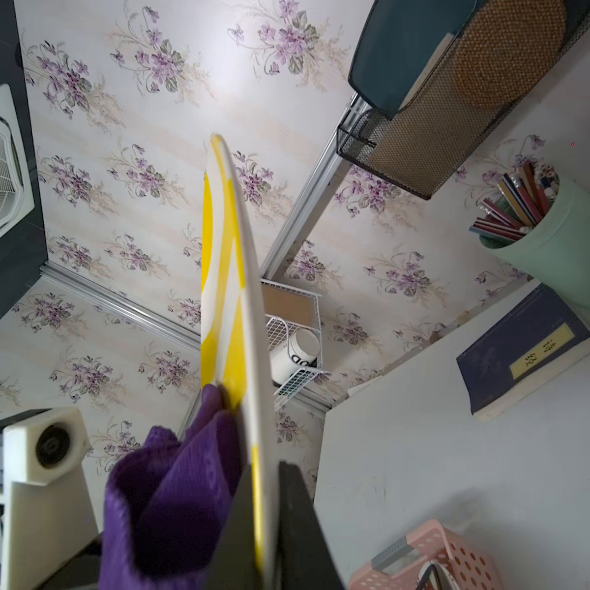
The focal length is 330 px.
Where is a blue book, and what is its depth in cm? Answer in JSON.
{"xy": [525, 348], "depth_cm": 48.9}
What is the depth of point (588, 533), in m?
0.34
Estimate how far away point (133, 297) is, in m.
0.98
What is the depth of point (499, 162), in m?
0.50
